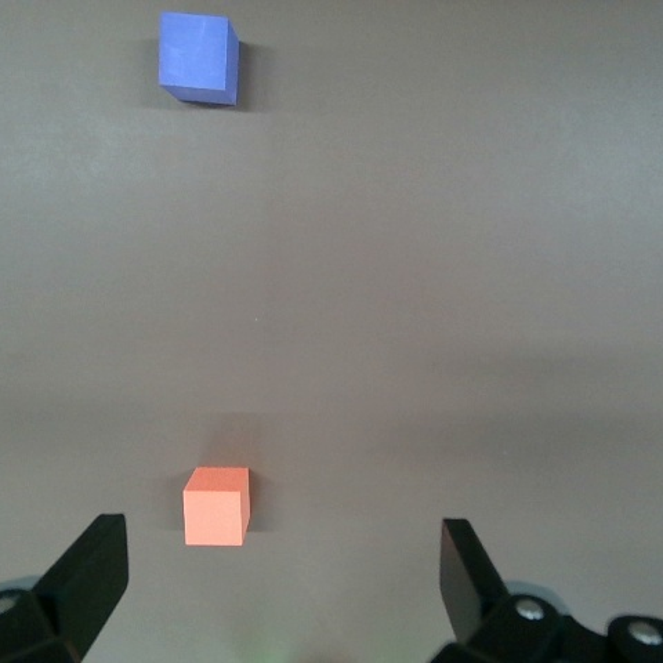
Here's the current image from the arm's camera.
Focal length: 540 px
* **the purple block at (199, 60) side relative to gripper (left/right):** left
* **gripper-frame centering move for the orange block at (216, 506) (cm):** left: 9.8, down: 16.5
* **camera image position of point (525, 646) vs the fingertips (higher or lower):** lower
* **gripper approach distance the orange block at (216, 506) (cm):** 37.6
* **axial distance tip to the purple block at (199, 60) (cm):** 33.7
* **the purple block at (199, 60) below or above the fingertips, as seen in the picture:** above
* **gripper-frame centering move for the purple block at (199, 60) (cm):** left: 9.5, up: 26.3
